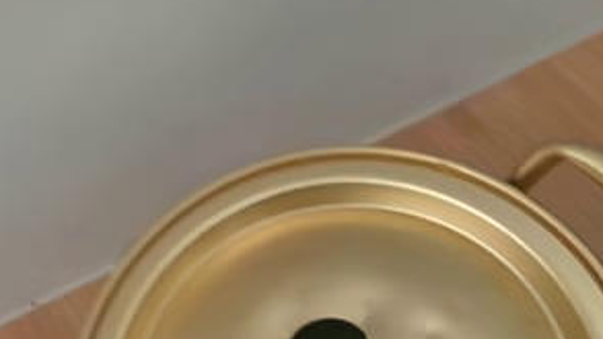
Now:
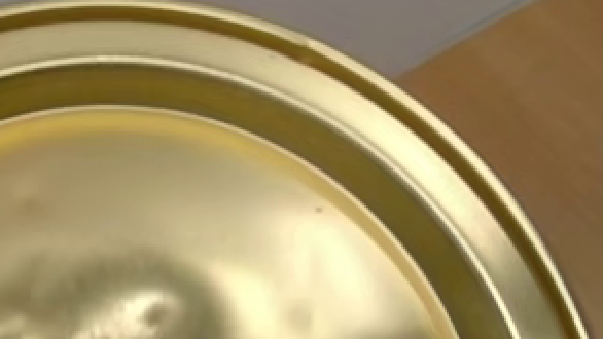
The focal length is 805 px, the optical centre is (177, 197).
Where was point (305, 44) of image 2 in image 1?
moved
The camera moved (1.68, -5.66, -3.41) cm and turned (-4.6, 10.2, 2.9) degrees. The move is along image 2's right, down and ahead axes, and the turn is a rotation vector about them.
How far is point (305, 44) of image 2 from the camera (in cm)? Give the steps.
Match in image 1: it moved, so can't triangulate
Depth by eye ≈ 14.1 cm
